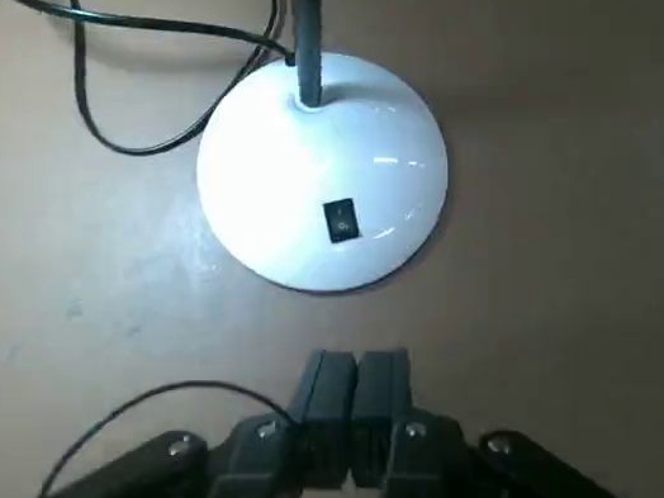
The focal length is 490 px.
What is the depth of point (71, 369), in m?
0.249
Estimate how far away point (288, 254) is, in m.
0.263
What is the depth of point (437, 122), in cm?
29.9
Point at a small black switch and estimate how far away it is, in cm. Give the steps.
Position in the image: (340, 212)
Edge pixels: (337, 200), (345, 240)
Apparent span = sqrt((345 - 337)^2 + (240 - 200)^2) = 41 px
Actual span: about 2.2 cm
Distance from the camera = focal length * actual span / apparent span = 490 * 2.2 / 41 = 26.3 cm
